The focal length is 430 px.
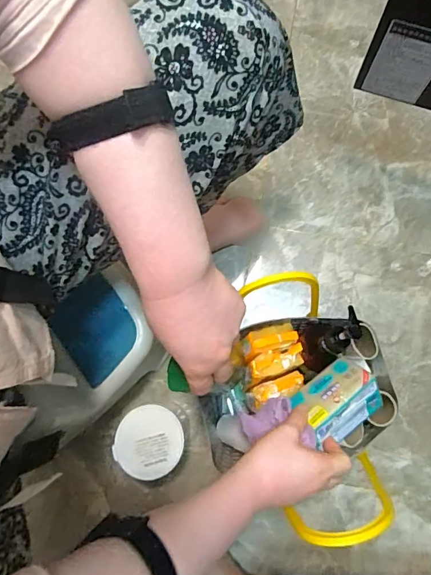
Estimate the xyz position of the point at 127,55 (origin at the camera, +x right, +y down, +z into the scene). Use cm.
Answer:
(-5.1, -13.6, 24.0)

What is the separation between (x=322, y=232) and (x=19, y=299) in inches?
21.95

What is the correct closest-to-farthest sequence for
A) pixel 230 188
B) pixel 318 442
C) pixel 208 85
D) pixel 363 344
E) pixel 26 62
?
pixel 26 62 → pixel 208 85 → pixel 318 442 → pixel 363 344 → pixel 230 188

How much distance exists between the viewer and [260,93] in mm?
383

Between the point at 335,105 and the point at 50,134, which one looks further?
the point at 335,105

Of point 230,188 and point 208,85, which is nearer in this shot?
point 208,85

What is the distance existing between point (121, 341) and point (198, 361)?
0.322 metres

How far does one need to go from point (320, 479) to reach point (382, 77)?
1.643 feet

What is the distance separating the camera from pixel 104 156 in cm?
25.9

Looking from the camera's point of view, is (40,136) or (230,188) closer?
(40,136)

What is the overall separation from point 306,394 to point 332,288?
267 mm

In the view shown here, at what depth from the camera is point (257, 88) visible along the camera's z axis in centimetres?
37.5

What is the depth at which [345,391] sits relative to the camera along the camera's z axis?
1.745ft

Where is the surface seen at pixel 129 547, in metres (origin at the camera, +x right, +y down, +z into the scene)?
(-0.062, 0.190, 0.357)

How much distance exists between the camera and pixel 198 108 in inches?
14.33

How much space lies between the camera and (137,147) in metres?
0.258

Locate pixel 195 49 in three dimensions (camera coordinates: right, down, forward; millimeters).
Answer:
(-16, -198, 338)

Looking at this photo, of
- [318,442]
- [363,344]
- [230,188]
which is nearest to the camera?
[318,442]

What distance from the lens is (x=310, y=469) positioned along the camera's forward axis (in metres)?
0.451

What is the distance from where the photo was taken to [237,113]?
0.378 metres

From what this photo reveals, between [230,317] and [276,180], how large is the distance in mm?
516

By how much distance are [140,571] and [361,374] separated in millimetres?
319

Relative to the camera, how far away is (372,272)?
0.770 metres
